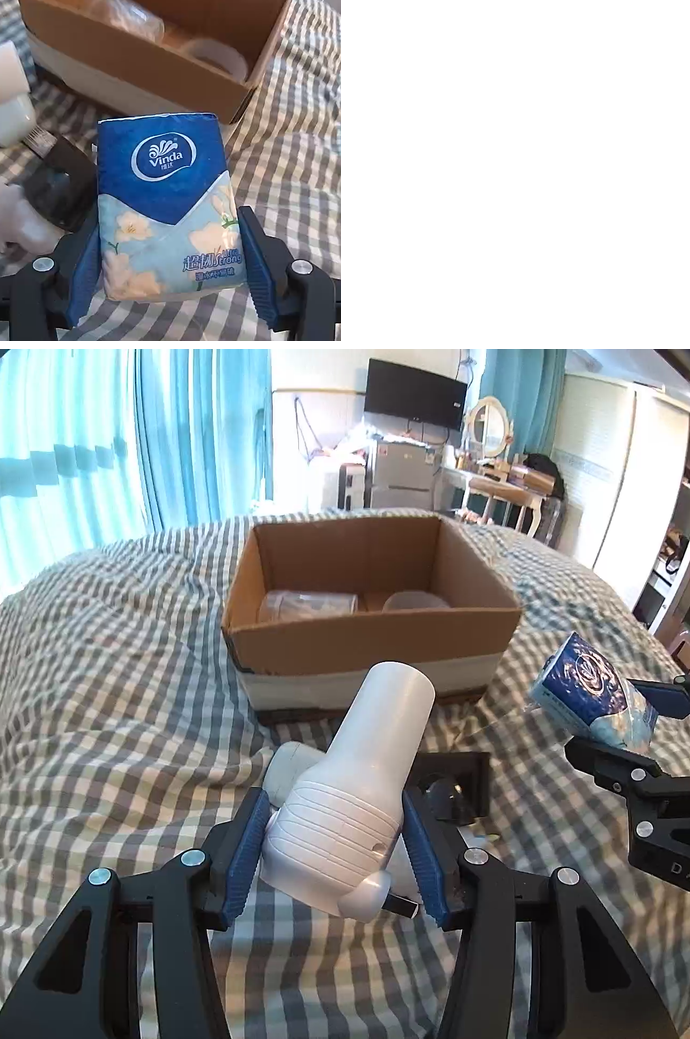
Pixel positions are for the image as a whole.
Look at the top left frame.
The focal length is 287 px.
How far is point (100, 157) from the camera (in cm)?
10.8
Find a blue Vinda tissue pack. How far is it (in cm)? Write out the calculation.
Pixel: (164, 187)
Edges: (97, 214), (234, 201)
Apparent size = sqrt((234 - 97)**2 + (214 - 201)**2) = 138 px
Real size ~ 5.0 cm
Distance = focal length * real size / apparent size = 287 * 5.0 / 138 = 10.4 cm
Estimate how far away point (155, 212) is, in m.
0.098
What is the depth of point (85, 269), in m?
0.078
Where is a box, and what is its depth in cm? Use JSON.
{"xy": [127, 57], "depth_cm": 20.3}
